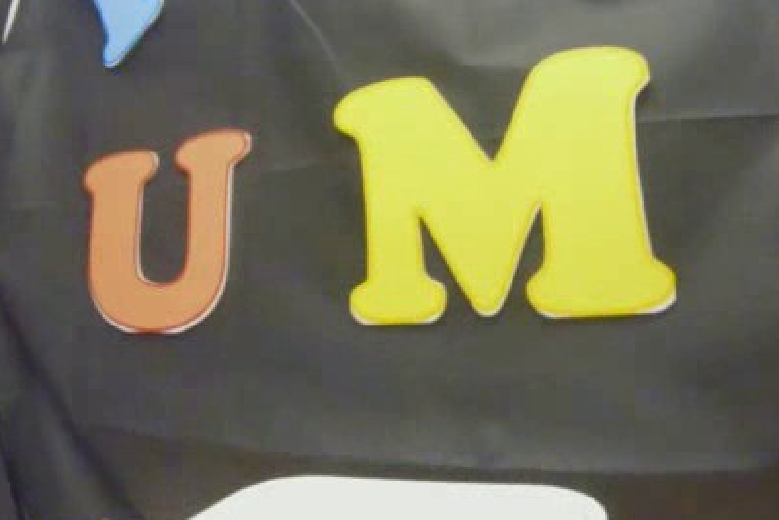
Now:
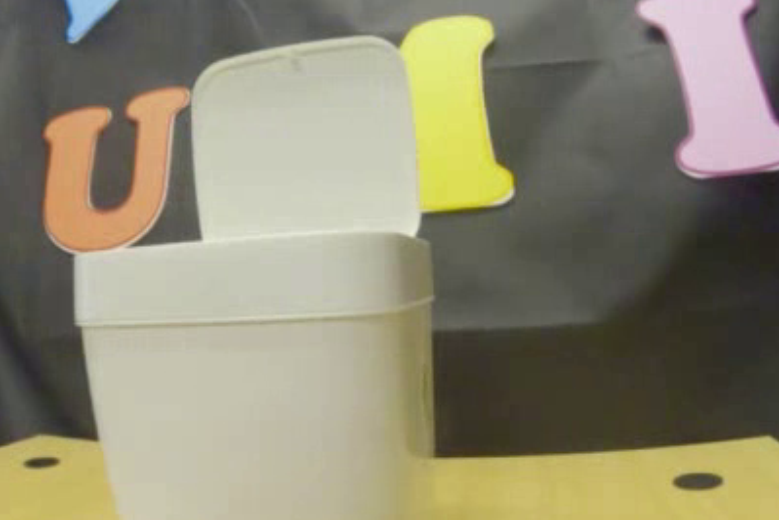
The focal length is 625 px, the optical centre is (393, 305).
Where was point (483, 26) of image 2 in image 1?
[633, 62]
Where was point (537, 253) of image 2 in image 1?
[703, 377]
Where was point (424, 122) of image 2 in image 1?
[559, 195]
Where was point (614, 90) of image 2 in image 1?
out of view
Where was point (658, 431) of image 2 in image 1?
out of view
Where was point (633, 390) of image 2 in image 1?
out of view
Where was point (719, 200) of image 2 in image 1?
out of view
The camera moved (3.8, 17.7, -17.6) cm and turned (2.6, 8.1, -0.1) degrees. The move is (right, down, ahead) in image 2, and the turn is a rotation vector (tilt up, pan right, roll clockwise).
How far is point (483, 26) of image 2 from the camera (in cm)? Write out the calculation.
In image 1: (633, 62)
Lens distortion: too large to triangulate
Depth ≈ 77.0 cm
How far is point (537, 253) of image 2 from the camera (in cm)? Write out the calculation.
In image 1: (703, 377)
Lens distortion: too large to triangulate
Depth ≈ 74.4 cm
